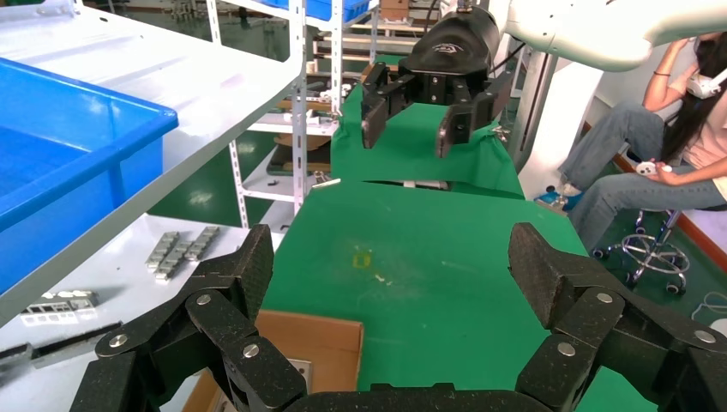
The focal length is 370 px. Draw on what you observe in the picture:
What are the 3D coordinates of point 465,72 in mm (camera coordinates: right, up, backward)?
(88, 121, -327)

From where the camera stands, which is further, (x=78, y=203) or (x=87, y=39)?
(x=87, y=39)

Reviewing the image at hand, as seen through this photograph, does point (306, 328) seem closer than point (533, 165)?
Yes

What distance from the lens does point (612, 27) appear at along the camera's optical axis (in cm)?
47.9

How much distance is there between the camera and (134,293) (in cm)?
74.0

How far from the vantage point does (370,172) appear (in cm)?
140.7

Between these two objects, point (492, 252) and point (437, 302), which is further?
point (492, 252)

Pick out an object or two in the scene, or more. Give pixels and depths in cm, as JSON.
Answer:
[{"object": "cardboard box", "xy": [316, 347], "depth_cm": 52.5}]

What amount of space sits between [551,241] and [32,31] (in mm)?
998

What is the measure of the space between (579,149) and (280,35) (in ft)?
13.939

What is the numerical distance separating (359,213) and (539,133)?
1336 mm

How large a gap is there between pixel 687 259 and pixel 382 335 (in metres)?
2.168

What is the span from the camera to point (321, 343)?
0.522 m

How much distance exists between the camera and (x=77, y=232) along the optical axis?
0.900 feet

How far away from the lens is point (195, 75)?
597 millimetres

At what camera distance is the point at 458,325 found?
573 mm

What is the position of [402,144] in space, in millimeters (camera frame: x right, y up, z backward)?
(135, 235, -1335)

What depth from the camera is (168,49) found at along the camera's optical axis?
66.0cm
